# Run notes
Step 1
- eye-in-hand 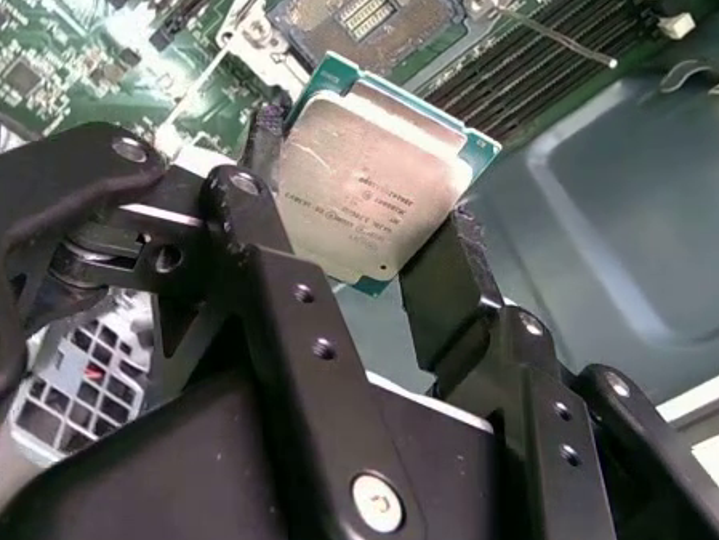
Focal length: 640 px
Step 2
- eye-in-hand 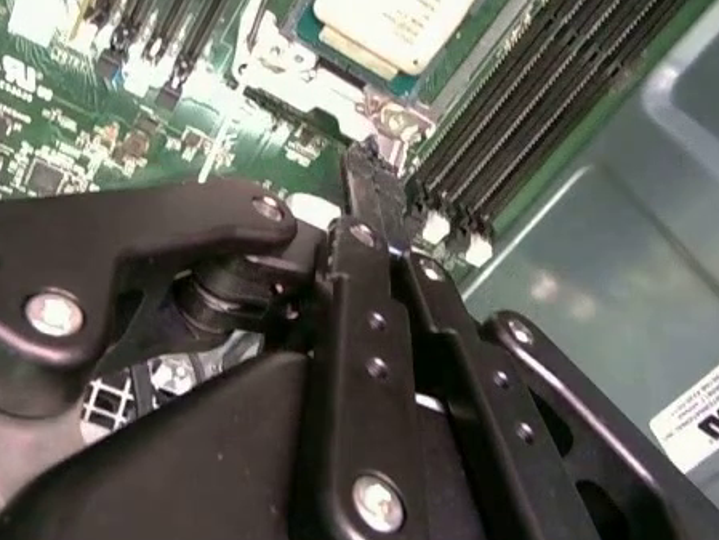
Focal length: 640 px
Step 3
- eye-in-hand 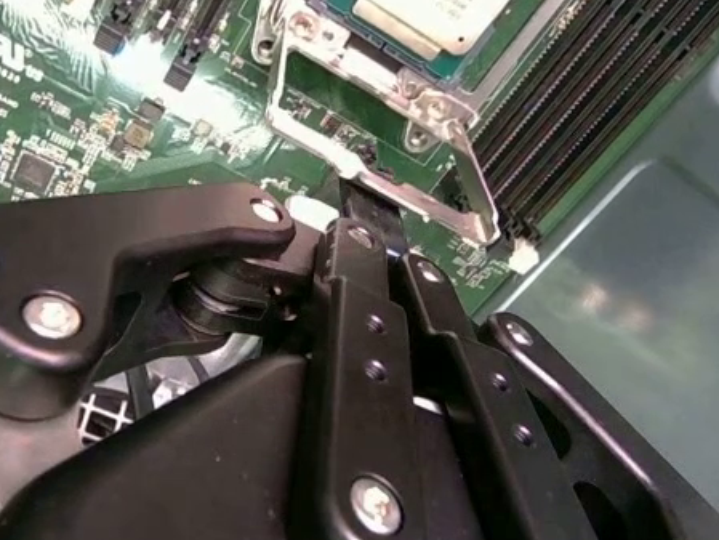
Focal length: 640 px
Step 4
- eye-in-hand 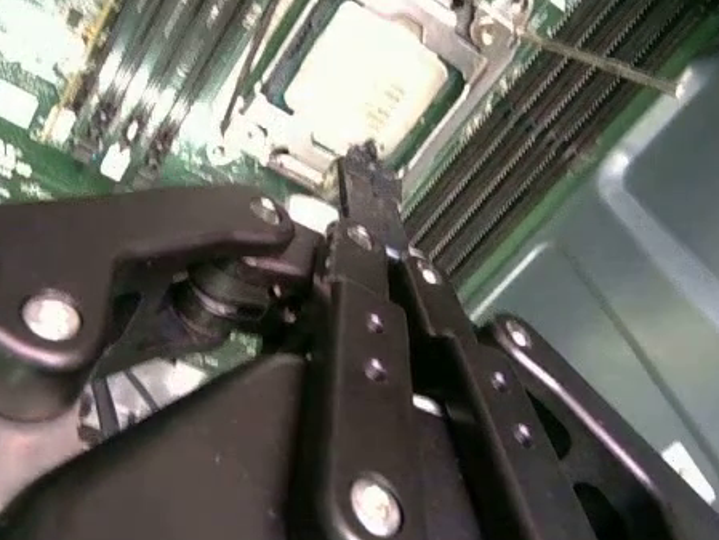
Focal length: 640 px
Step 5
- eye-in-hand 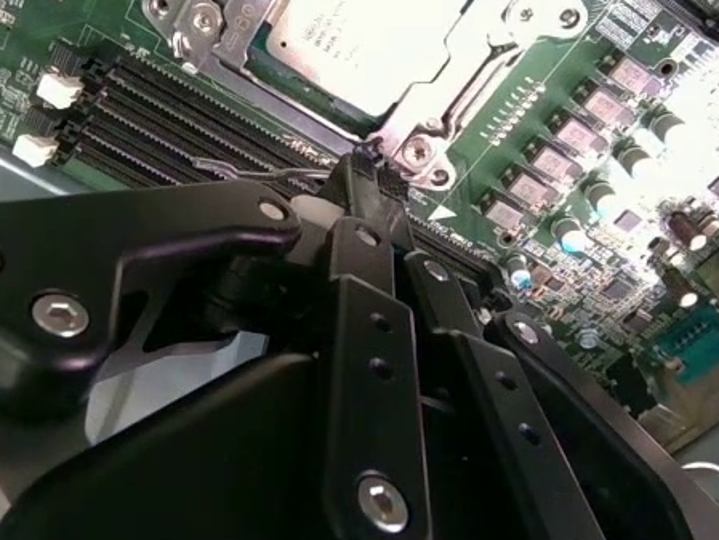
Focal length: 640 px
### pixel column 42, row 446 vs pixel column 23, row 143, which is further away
Pixel column 23, row 143.

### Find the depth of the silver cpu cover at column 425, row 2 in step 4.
0.190 m.

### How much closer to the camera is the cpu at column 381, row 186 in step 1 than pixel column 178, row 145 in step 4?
0.066 m.

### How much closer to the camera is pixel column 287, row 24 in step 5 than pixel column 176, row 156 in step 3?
0.039 m.

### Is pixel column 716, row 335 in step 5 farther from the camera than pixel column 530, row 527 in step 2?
Yep.

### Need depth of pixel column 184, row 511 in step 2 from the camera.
0.062 m.

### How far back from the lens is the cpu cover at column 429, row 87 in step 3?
0.191 m.

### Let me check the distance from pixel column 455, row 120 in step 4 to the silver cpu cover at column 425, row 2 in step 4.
0.043 m.

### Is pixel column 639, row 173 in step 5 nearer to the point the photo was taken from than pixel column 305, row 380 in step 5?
Nope.

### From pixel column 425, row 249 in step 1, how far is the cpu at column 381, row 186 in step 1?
0.021 m.

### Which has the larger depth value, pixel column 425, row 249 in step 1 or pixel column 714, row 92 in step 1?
Pixel column 714, row 92 in step 1.

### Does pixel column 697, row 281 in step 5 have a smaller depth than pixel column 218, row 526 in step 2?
Nope.

